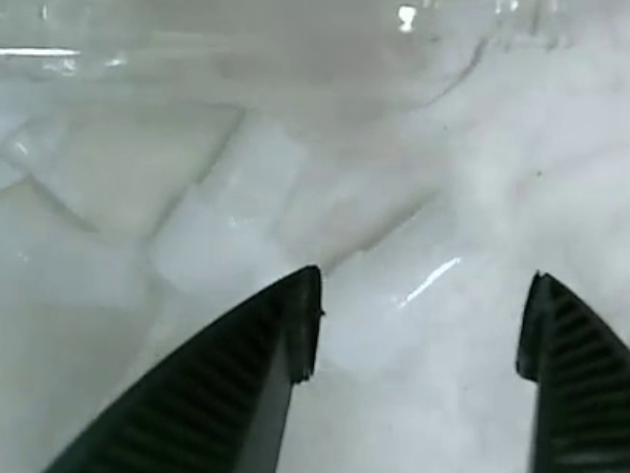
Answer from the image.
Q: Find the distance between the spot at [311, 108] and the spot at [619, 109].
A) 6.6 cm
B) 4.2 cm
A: A
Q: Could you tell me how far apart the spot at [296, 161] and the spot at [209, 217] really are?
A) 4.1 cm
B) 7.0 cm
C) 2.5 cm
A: C
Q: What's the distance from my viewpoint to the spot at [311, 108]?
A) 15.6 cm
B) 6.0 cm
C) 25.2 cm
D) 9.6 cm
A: A
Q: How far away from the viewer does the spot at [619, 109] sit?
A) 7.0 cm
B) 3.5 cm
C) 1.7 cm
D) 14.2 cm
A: D
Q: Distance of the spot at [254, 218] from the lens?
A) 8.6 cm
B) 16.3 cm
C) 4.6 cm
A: B
